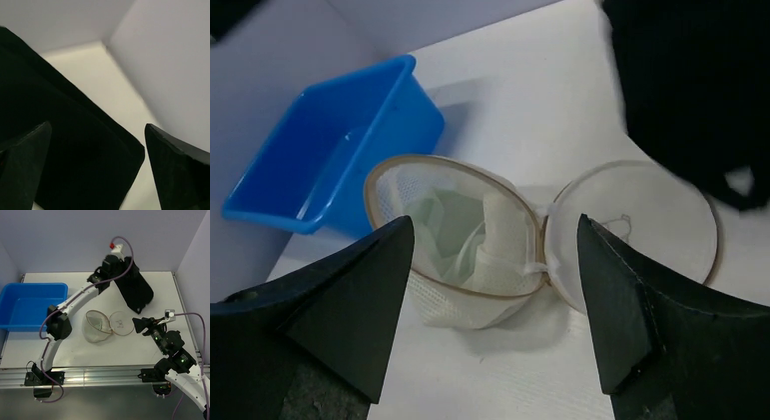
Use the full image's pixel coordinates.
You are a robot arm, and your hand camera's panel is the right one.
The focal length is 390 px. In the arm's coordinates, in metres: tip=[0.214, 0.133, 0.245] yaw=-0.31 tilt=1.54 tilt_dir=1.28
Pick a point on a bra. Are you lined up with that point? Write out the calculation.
Bra: at (446, 225)
Going straight down, the gripper lands at: (669, 359)
Gap right in the image ≈ -0.199 m
Gap up in the image ≈ 0.159 m
Image right, in the arm's axes = (cos(yaw), sin(yaw)) = (cos(-0.31), sin(-0.31)) = (0.952, -0.305)
Image up, in the arm's axes = (-sin(yaw), cos(yaw)) = (0.305, 0.952)
Move = gap right × image right + gap up × image up = -0.199 × (0.952, -0.305) + 0.159 × (0.305, 0.952) = (-0.141, 0.212) m
Target = tip + move = (0.214, 0.133) + (-0.141, 0.212) = (0.073, 0.345) m
Length of the move = √((-0.141)² + 0.212²) = 0.255 m
Lined up (within 0.02 m)? 0.255 ≥ 0.02, so no
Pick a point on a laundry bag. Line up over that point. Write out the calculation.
Laundry bag: at (459, 307)
Going straight down, the gripper lands at: (669, 359)
Gap right in the image ≈ -0.158 m
Gap up in the image ≈ 0.051 m
Image right, in the arm's axes = (cos(yaw), sin(yaw)) = (cos(-0.31), sin(-0.31)) = (0.952, -0.305)
Image up, in the arm's axes = (-sin(yaw), cos(yaw)) = (0.305, 0.952)
Move = gap right × image right + gap up × image up = -0.158 × (0.952, -0.305) + 0.051 × (0.305, 0.952) = (-0.135, 0.097) m
Target = tip + move = (0.214, 0.133) + (-0.135, 0.097) = (0.079, 0.230) m
Length of the move = √((-0.135)² + 0.097²) = 0.166 m
Lined up already (within 0.02 m)? 0.166 ≥ 0.02, so no
